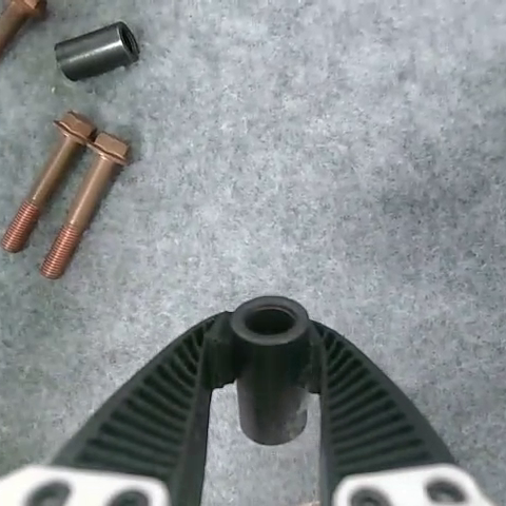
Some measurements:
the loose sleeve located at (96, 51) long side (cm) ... 4
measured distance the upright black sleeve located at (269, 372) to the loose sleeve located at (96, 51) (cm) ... 18
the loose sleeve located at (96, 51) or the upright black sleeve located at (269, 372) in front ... upright black sleeve
